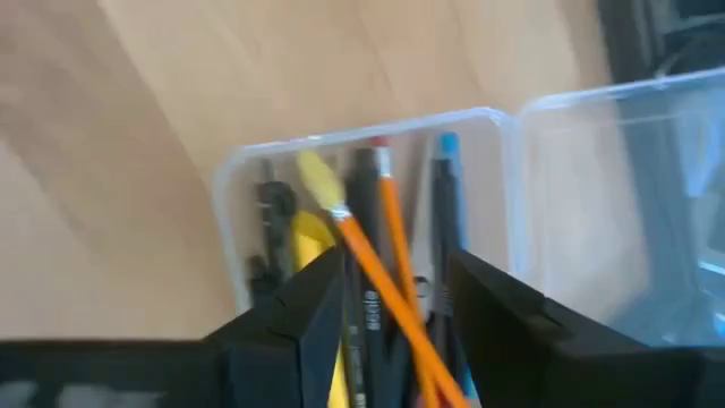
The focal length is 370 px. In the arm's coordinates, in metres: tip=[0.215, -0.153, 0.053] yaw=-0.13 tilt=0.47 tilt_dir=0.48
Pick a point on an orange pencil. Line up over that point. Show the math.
Orange pencil: at (394, 218)
Spot straight below the gripper: (335, 233)
Gap right in the picture ≈ 0.023 m
Gap up in the picture ≈ 0.008 m
Picture right, in the arm's axes = (cos(yaw), sin(yaw)) = (cos(-0.13), sin(-0.13)) = (0.992, -0.130)
Picture up, in the arm's axes = (-sin(yaw), cos(yaw)) = (0.130, 0.992)
Move = gap right * picture right + gap up * picture up = 0.023 * (0.992, -0.130) + 0.008 * (0.130, 0.992) = (0.024, 0.005) m
New position = tip + move = (0.215, -0.153) + (0.024, 0.005) = (0.239, -0.148) m
Length of the move = sqrt(0.024^2 + 0.005^2) = 0.025 m
Lined up already (within 0.02 m)? 0.025 >= 0.02, so no
